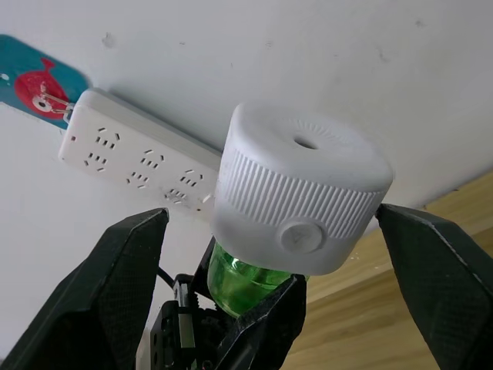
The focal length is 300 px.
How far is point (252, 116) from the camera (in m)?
0.096
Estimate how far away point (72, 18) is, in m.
0.225
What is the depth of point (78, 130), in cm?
26.2
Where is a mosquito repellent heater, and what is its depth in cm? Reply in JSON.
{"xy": [300, 199], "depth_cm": 8.1}
